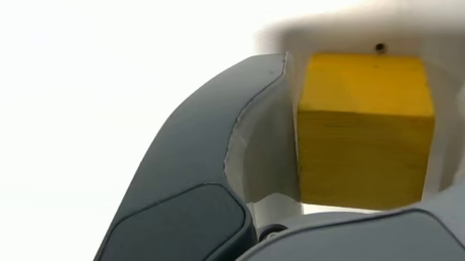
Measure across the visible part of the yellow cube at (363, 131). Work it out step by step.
Actual size ≈ 3.9 cm
Opposite edges: (298, 128), (432, 135)
Size in pixels = √((432 - 298)² + (135 - 128)²) = 134 px
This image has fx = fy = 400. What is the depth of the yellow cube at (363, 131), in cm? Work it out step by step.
Depth = focal length · actual size / size in pixels = 400 · 3.9 / 134 = 11.6 cm
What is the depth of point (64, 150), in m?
0.206
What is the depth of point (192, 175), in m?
0.076
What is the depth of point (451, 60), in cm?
14.4
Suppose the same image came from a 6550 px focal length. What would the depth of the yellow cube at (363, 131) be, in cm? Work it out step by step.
Depth = focal length · actual size / size in pixels = 6550 · 3.9 / 134 = 190.6 cm
